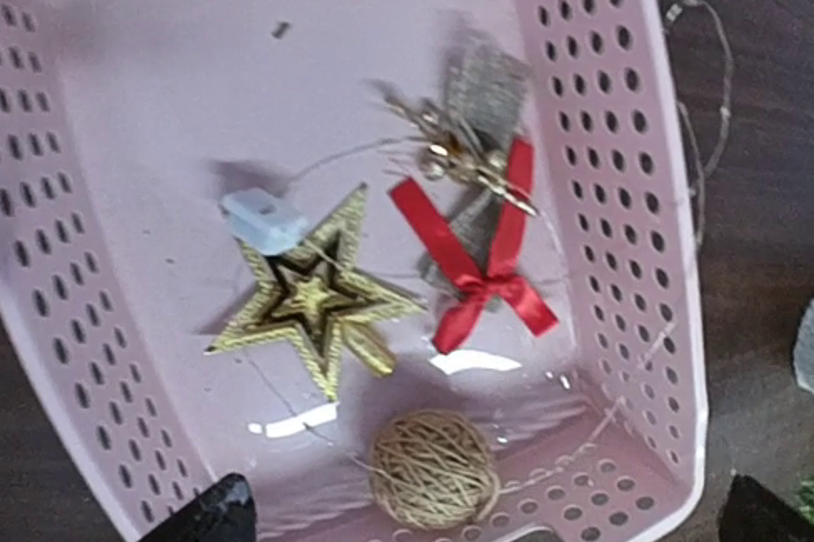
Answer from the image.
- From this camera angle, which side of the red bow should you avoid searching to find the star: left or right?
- right
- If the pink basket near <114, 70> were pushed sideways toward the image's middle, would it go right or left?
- right
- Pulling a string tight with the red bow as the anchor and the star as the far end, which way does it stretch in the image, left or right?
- left
